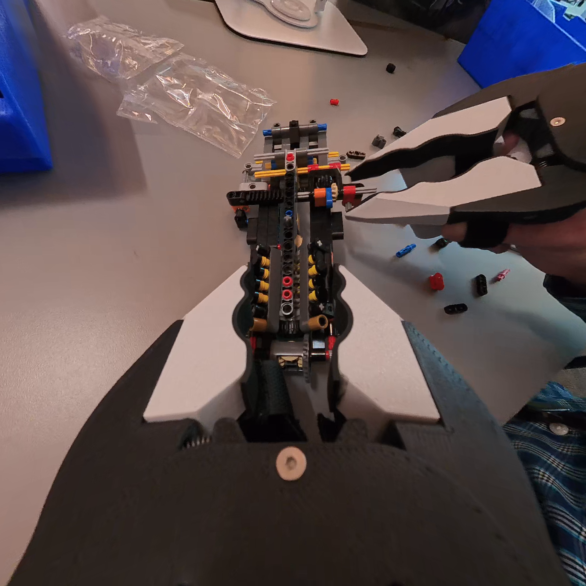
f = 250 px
distance from camera to the grey bench located at (95, 285) = 15.4 centimeters.
distance from camera to the long lego chassis located at (293, 234) = 14.9 centimeters.
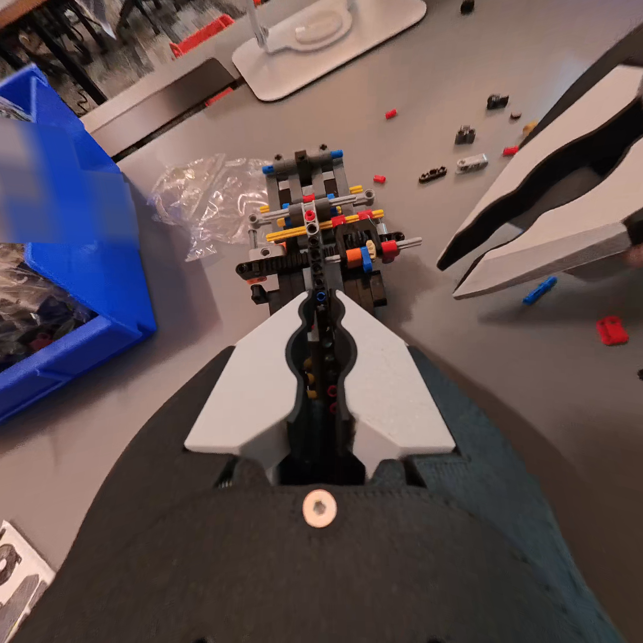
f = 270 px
distance from camera to point (229, 46) = 40.7 centimeters.
distance from camera to point (529, 244) = 11.3 centimeters.
